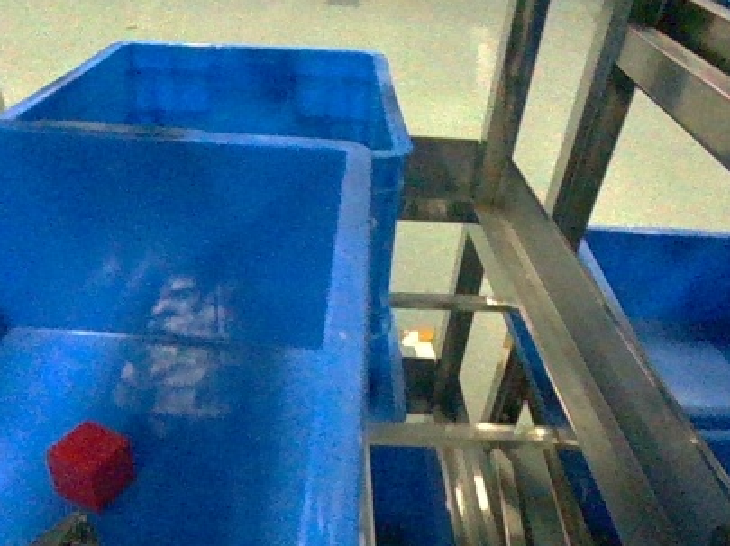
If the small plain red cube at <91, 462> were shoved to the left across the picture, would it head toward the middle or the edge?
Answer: the edge
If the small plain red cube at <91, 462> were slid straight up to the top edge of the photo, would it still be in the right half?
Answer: no
